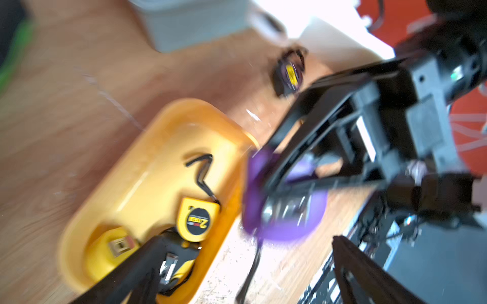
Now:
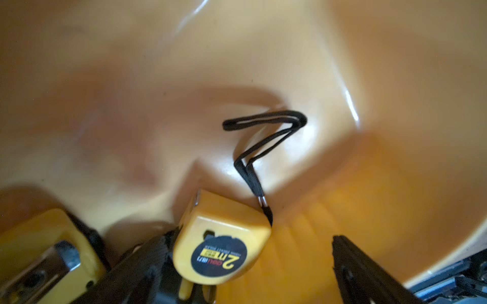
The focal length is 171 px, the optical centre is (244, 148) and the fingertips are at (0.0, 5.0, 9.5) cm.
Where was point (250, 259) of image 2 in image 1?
[212, 222]
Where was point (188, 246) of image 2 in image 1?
[183, 216]
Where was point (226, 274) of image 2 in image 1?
[202, 235]
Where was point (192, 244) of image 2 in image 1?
[184, 214]
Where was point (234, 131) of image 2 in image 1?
[191, 168]
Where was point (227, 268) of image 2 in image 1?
[202, 227]
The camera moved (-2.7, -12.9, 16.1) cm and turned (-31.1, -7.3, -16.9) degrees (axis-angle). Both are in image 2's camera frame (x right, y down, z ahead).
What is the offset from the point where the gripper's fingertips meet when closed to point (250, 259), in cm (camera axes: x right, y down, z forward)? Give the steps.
Same point in image 1: (212, 222)
Lens distortion: small
Corrected for the turn = (212, 222) rotated by (31.1, 7.3, 16.9) degrees = (230, 117)
Shift in y = 117 - 259 = -142 px
Pixels from centre = 117 - 148 = -31 px
Depth = (focal length * move down - pixels from centre * move ahead) / shift = (171 * (-12.9) - (-31) * 16.1) / (-142) = (-2205.9 - (-499.1)) / (-142) = -1706.8 / (-142) = 12.0 cm
Right of the camera ~ 0.4 cm
Down from the camera ~ 7.3 cm
Offset = (right, down, depth) - fingertips = (0.4, 7.3, 12.0) - (0.0, 5.0, 9.5) = (0.4, 2.3, 2.5) cm
Is that point where the fingertips would close? no
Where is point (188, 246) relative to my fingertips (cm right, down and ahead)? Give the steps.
Same point in image 1: (183, 216)
Lens distortion: small
Corrected for the turn = (183, 216) rotated by (31.1, 7.3, 16.9) degrees = (206, 104)
Shift in y = 104 - 246 = -142 px
Pixels from centre = 104 - 148 = -44 px
Depth = (focal length * move down - pixels from centre * move ahead) / shift = (171 * (-12.9) - (-44) * 16.1) / (-142) = (-2205.9 - (-708.4)) / (-142) = -1497.5 / (-142) = 10.5 cm
Right of the camera ~ -3.5 cm
Down from the camera ~ 5.7 cm
Offset = (right, down, depth) - fingertips = (-3.5, 5.7, 10.5) - (0.0, 5.0, 9.5) = (-3.5, 0.7, 1.0) cm
Is that point where the fingertips would close? maybe
